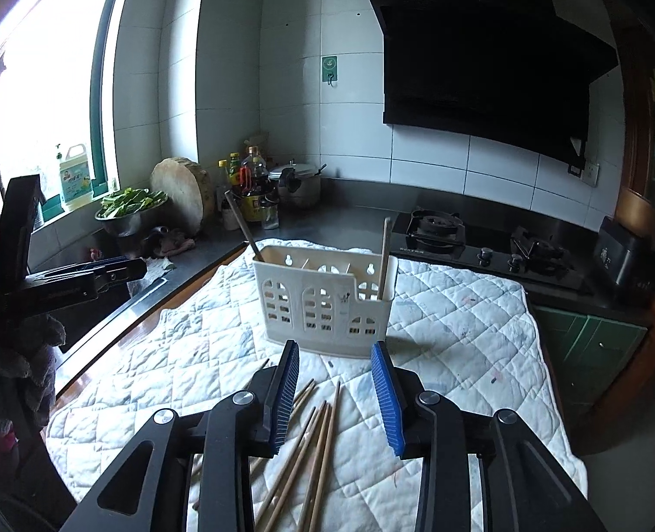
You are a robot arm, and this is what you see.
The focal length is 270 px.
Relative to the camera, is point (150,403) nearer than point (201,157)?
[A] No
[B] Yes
[B]
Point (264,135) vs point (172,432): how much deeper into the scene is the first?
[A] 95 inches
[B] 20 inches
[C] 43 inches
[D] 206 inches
[C]
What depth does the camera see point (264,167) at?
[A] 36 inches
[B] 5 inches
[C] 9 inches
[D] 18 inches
[A]
